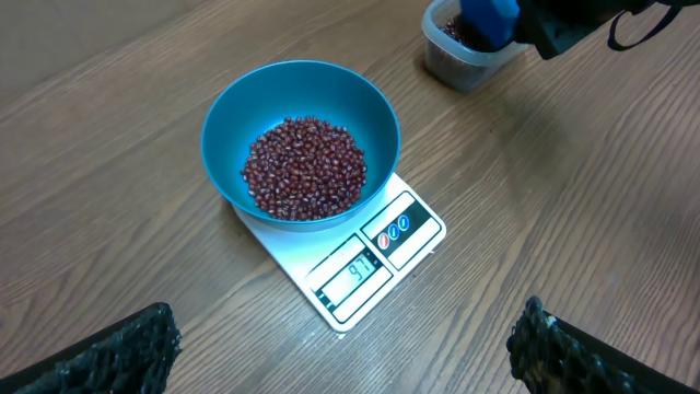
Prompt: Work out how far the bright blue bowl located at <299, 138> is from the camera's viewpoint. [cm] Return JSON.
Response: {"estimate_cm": 35.5}

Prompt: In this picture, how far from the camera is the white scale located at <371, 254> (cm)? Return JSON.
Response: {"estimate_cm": 34.4}

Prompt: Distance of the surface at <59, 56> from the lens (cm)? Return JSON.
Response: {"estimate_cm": 46.0}

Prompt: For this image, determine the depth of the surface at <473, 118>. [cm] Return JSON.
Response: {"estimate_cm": 45.0}

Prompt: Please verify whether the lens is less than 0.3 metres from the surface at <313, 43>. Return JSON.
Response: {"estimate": false}

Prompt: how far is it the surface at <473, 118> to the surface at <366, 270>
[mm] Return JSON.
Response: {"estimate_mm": 247}

